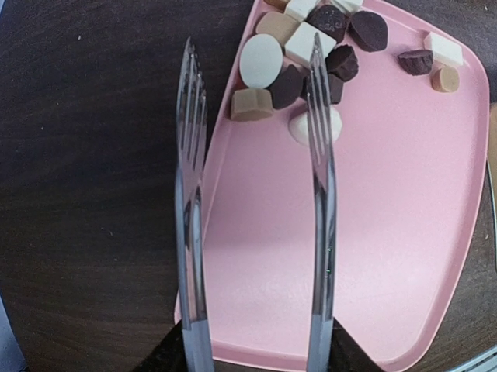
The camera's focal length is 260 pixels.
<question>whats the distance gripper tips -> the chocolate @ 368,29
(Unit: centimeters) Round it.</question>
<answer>20</answer>
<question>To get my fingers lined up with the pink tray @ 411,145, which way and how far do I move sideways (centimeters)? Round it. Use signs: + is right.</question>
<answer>12</answer>
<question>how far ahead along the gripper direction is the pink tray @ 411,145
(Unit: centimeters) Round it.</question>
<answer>11</answer>
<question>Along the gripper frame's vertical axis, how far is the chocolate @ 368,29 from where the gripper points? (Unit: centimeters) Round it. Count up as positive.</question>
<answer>13</answer>
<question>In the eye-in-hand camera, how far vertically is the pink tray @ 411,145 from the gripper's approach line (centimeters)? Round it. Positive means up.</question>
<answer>5</answer>
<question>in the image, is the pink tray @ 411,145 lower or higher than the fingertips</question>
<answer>higher</answer>
